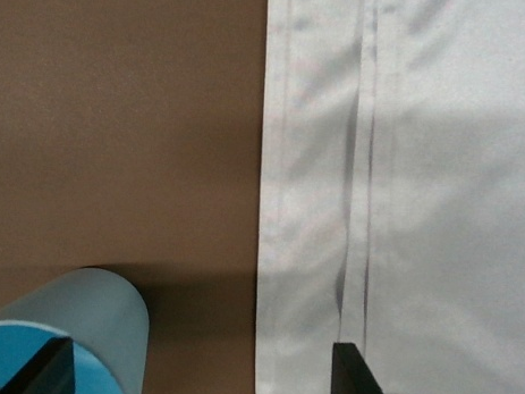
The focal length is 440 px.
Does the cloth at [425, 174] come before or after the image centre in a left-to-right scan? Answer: after
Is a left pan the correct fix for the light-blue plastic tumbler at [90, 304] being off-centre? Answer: yes
